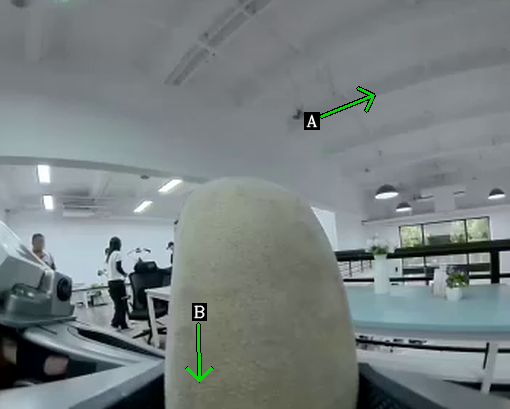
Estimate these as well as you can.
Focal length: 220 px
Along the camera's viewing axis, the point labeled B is 6.4 centimeters out.
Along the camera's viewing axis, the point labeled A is 352.5 centimeters out.
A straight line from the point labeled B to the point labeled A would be 448.8 centimeters long.
